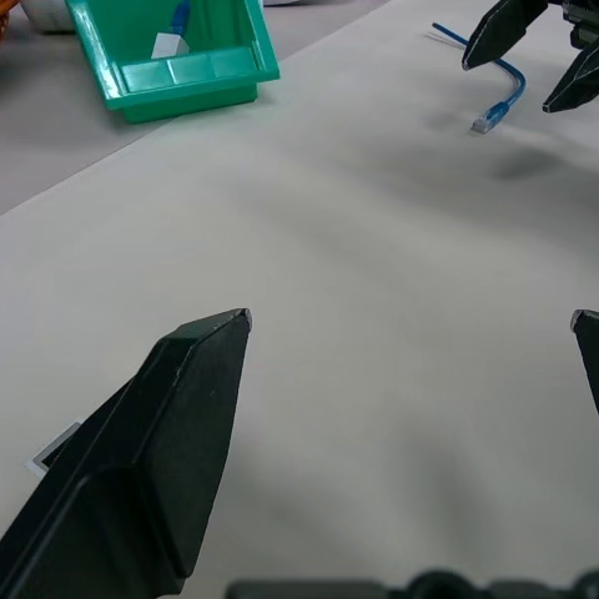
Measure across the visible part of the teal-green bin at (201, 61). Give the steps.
True size: about 12.3 cm
Edge pixels: (90, 61), (276, 61)
Size in the image = 276 - 90 = 186 px
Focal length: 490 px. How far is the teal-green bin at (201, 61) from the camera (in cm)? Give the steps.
Depth = focal length * true size / size in the image = 490 * 12.3 / 186 = 32.4 cm
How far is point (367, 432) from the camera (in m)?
0.187
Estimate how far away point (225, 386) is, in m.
0.089
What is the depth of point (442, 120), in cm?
36.5
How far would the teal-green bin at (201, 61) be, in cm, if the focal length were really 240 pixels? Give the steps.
Depth = focal length * true size / size in the image = 240 * 12.3 / 186 = 15.9 cm
